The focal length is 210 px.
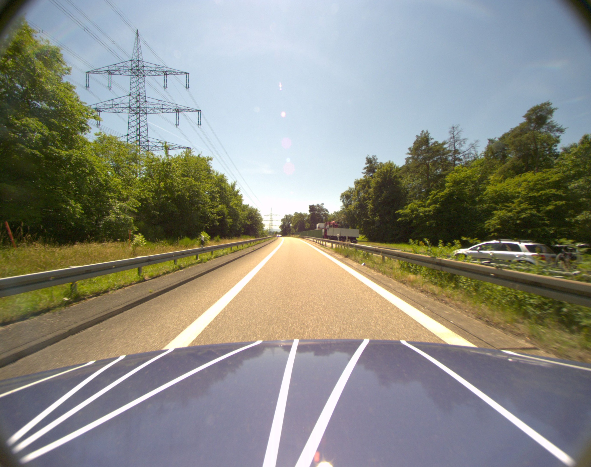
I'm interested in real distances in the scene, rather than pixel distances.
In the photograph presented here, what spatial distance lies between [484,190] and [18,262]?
143 feet

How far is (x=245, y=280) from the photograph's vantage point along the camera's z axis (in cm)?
777

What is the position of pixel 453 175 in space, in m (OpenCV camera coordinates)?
(20.01, -7.64, 26.45)

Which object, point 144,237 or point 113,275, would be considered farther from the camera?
point 144,237

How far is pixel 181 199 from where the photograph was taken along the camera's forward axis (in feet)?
70.3

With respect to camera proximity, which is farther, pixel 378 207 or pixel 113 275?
pixel 378 207

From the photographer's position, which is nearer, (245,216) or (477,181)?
(477,181)

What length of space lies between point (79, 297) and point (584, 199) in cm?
3713

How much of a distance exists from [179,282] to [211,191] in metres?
26.8

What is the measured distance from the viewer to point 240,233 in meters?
45.3

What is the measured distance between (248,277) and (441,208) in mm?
34760

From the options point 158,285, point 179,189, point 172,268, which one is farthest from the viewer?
point 179,189

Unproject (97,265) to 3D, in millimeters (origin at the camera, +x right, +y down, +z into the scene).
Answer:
(-7905, 1170, 8242)

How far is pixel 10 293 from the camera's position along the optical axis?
3361mm

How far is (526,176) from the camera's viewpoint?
22911 millimetres

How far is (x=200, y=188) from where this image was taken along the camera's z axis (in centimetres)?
2475

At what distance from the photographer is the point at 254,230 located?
55550 millimetres

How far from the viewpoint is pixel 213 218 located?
27.8 m

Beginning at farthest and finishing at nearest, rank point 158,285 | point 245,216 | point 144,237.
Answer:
point 245,216 → point 144,237 → point 158,285

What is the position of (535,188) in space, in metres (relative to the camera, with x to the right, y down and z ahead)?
(26.17, -5.13, 22.77)

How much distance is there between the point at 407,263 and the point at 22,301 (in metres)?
8.57

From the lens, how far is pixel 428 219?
1176 inches

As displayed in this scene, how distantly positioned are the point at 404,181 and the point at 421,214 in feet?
31.2
